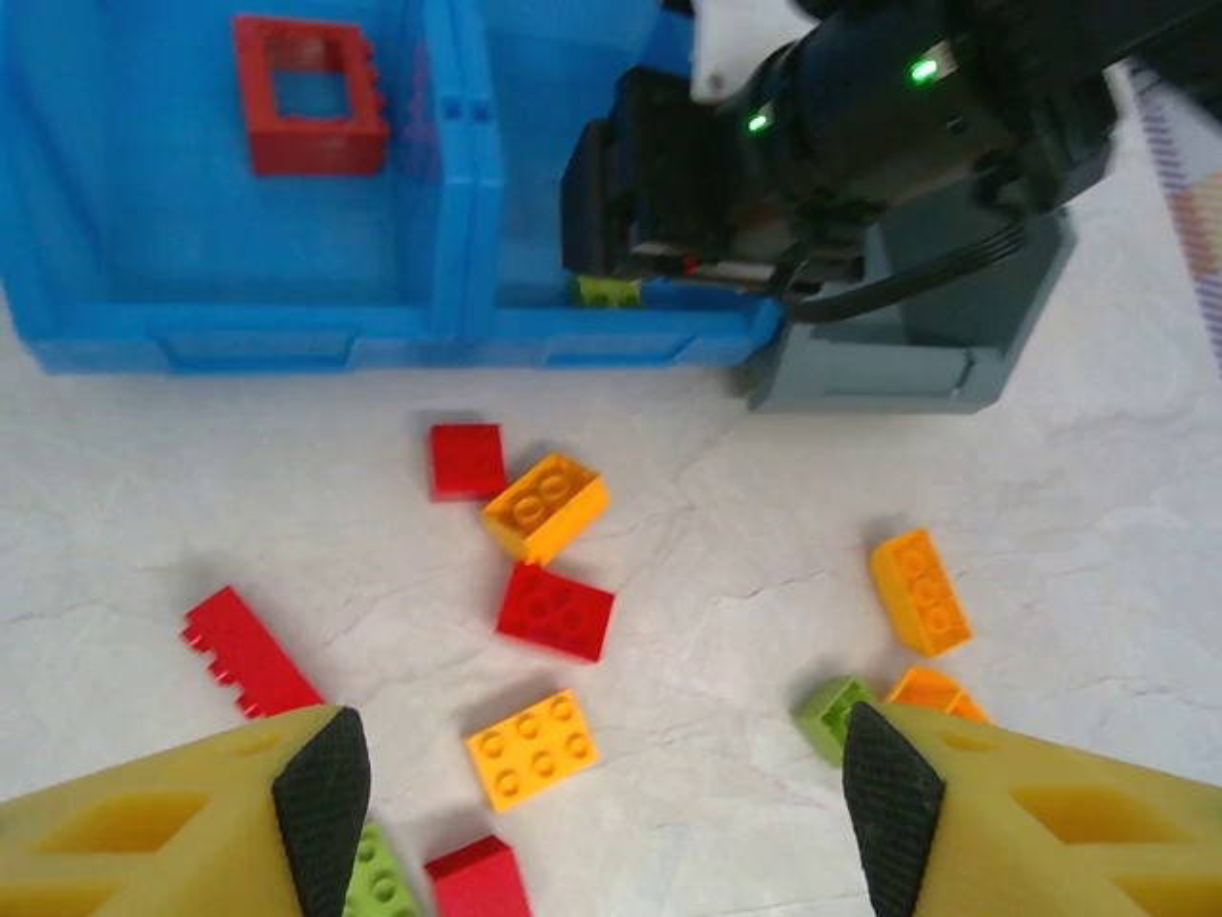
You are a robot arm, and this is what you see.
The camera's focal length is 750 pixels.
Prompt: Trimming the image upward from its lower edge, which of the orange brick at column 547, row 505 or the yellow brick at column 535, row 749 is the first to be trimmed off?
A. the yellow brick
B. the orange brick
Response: A

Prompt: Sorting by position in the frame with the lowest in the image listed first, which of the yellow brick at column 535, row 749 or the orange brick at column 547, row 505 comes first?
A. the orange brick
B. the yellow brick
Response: B

